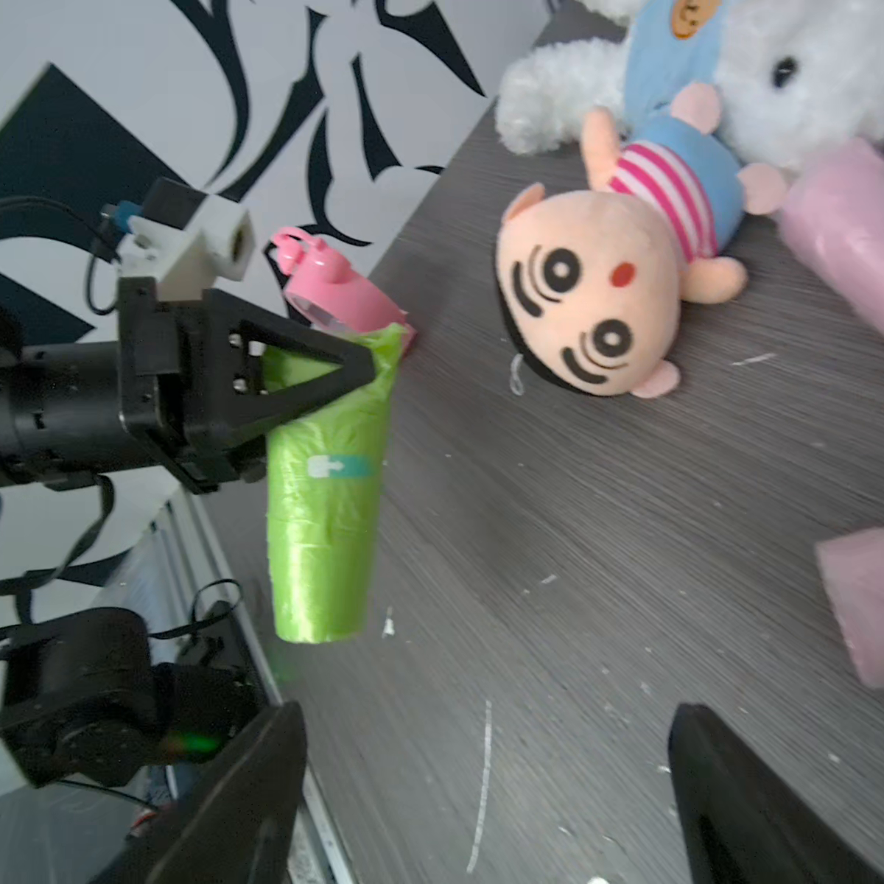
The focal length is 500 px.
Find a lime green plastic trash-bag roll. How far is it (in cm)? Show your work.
Pixel: (327, 449)
Edges: (268, 472), (380, 488)
Size in pixels = √((380 - 268)² + (488 - 472)²) = 113 px
True size ≈ 5.5 cm
Distance = focal length · true size / size in pixels = 500 · 5.5 / 113 = 24.3 cm
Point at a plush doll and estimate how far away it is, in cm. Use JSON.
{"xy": [607, 253], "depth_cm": 26.6}
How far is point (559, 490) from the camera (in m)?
0.331
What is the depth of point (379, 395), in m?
0.268
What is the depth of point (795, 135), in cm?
27.2
